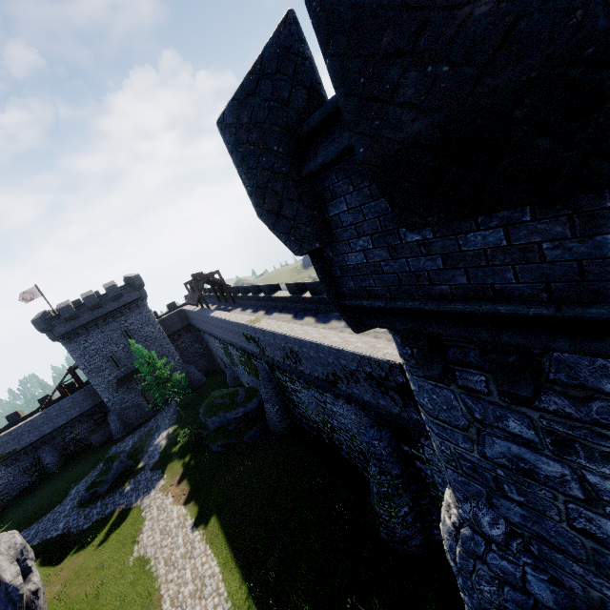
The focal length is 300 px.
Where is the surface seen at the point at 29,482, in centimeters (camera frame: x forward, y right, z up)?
(3697, -3345, -2155)

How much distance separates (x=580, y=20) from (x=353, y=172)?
1.96 m

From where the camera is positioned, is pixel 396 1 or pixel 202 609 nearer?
pixel 396 1

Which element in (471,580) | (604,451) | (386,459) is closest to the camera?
(604,451)

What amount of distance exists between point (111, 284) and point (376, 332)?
1386 inches

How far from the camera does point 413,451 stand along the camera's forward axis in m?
12.4

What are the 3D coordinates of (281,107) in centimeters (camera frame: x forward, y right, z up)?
(330, -25, 214)

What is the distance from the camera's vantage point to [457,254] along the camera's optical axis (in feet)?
8.37

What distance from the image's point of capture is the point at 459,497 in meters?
5.30

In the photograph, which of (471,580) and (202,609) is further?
(202,609)

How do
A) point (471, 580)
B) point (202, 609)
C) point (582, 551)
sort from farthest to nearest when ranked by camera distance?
point (202, 609), point (471, 580), point (582, 551)

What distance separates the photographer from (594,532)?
11.4ft

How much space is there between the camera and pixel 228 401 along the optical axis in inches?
1103

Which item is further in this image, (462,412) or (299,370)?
(299,370)

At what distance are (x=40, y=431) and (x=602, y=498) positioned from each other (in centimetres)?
5055

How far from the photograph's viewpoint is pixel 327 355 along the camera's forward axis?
13.1 m

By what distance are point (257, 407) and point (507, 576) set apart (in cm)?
2474

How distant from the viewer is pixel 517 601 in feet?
15.8

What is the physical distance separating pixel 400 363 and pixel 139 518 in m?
25.3

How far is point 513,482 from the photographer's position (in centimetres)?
412

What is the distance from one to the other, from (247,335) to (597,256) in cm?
2134

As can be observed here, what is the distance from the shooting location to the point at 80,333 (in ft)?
119

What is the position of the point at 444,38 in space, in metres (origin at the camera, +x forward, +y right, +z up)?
(1.46, 0.67, 1.28)
